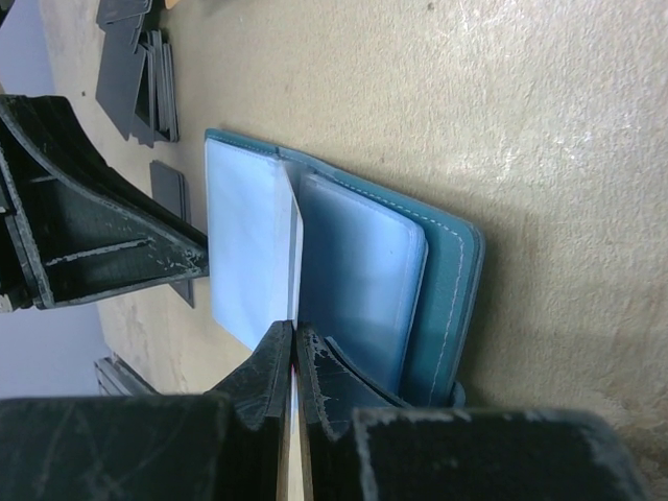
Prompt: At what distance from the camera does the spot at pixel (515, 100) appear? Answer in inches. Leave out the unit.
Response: 4.1

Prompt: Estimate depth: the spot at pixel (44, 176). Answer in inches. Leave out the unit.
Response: 7.9

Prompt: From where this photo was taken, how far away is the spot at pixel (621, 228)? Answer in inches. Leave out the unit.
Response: 3.6

